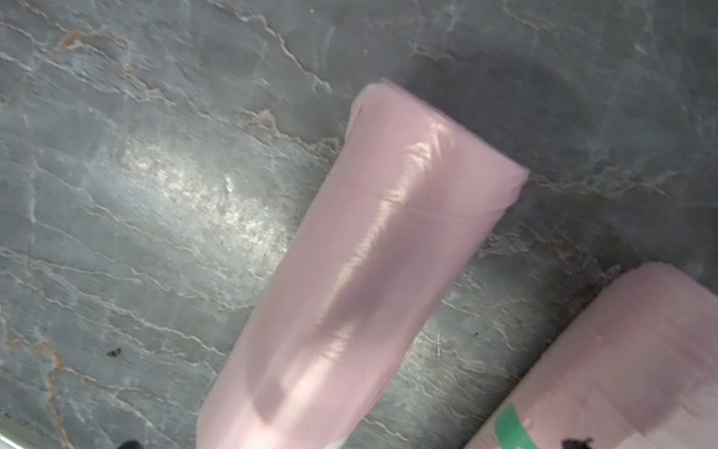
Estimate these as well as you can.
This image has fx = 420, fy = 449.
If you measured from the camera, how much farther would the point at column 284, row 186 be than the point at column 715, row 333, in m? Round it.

0.04 m.

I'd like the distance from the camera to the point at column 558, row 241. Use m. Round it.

0.14 m.

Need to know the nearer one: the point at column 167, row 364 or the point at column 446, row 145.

The point at column 446, row 145.

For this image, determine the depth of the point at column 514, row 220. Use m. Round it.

0.14 m.

